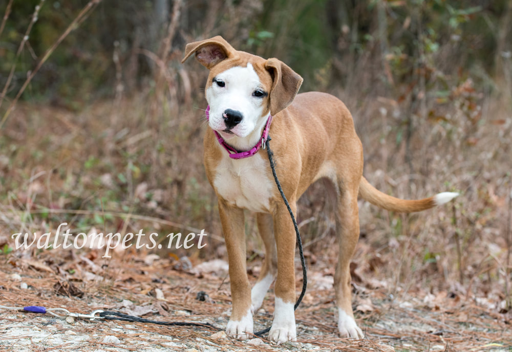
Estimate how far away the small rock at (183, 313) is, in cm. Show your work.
Opposite edges: (174, 313), (190, 313)
Real span: about 10.9 cm
Span in the image = 190 - 174 = 16 px
Focal length: about 1020 px
Depth = focal length * real span / span in the image = 1020 * 10.9 / 16 = 694.9 cm
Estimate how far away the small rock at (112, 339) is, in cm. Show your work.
Opposite edges: (103, 339), (120, 341)
Real span: about 9.3 cm
Span in the image = sqrt((120 - 103)^2 + (341 - 339)^2) = 17 px
Depth = focal length * real span / span in the image = 1020 * 9.3 / 17 = 558.0 cm
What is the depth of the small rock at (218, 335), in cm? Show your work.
Opposite edges: (210, 336), (226, 334)
Real span: about 9.7 cm
Span in the image = sqrt((226 - 210)^2 + (336 - 334)^2) = 16 px
Depth = focal length * real span / span in the image = 1020 * 9.7 / 16 = 618.4 cm
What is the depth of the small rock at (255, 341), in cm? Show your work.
Opposite edges: (246, 343), (263, 341)
Real span: about 10.3 cm
Span in the image = sqrt((263 - 246)^2 + (343 - 341)^2) = 17 px
Depth = focal length * real span / span in the image = 1020 * 10.3 / 17 = 618.0 cm
